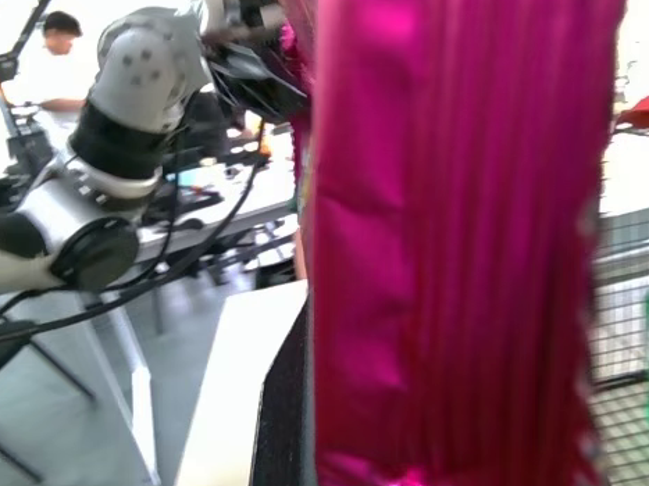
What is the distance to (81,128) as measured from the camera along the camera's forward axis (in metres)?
0.344

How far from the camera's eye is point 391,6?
0.064 metres

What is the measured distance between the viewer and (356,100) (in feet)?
0.219

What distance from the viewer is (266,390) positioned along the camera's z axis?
0.070m

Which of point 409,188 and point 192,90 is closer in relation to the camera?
point 409,188

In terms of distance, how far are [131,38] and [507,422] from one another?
302 mm

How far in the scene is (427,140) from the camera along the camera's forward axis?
66 millimetres

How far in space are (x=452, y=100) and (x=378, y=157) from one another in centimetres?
1.1

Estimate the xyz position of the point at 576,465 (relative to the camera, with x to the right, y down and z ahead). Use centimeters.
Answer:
(2.7, 2.4, 5.9)

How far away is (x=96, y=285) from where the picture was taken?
1.221ft

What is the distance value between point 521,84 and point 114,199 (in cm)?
33.9

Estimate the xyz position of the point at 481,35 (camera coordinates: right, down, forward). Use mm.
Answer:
(18, -23, 61)

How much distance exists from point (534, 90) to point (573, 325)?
0.025m

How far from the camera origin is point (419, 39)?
64 millimetres

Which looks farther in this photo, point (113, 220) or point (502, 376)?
point (113, 220)

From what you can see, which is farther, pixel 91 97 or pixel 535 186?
pixel 91 97

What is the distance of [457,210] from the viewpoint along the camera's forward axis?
0.057 m
